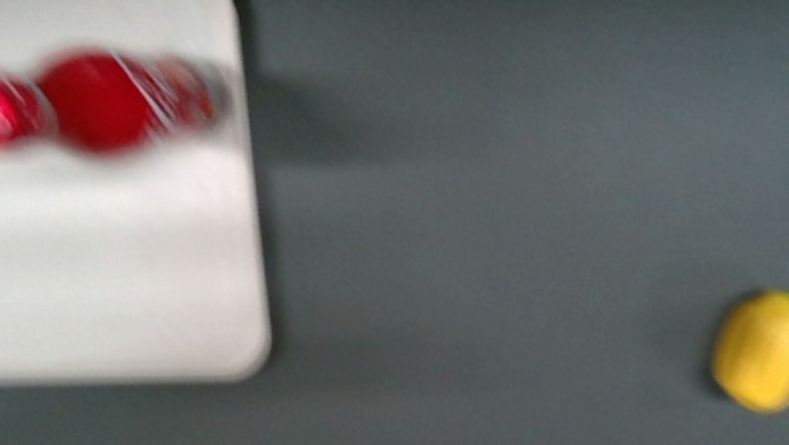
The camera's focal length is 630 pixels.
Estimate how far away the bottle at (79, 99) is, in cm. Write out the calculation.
True size ~ 4.2 cm
Endpoints: (79, 51), (79, 148)
Size in the image = 148 - 51 = 97 px
Depth = focal length * true size / size in the image = 630 * 4.2 / 97 = 27.3 cm
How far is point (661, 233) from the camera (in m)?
0.426
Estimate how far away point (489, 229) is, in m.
0.420
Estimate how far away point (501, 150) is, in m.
0.405
